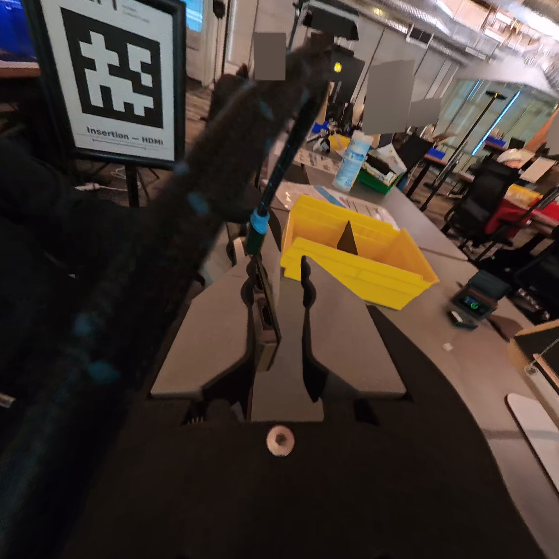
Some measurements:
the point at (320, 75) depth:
7.9 cm.
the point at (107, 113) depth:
49.9 cm.
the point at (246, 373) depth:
7.1 cm.
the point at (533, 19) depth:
336.8 cm.
